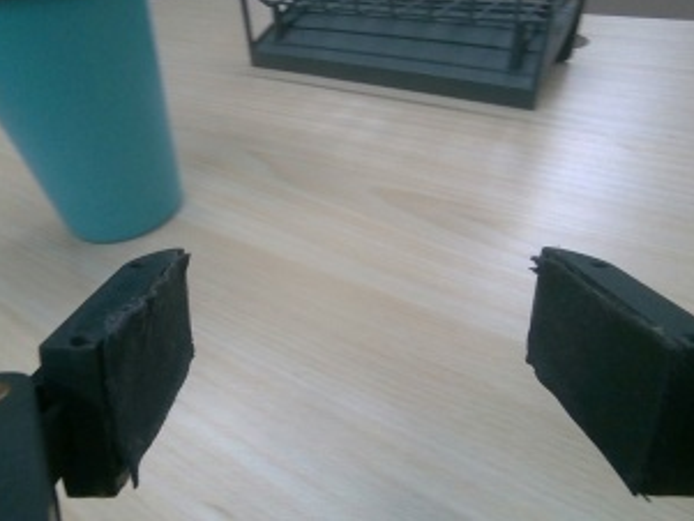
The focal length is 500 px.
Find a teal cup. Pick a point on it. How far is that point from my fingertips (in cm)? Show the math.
Where the fingertips would meet: pixel (354, 273), depth ≈ 11.2 cm
Teal cup: pixel (44, 31), depth ≈ 17.1 cm
Forward = object depth − fingertip depth = 17.1 − 11.2 = 5.9 cm
Right of the fingertips ≈ -10.2 cm
Down from the fingertips ≈ -8.0 cm
Straight-line distance = √(forward² + right² + down²) = √(5.9² + (-10.2)² + (-8.0)²) = 14.2 cm
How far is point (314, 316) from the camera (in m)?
0.19
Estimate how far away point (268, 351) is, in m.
0.18
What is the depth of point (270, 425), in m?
0.15
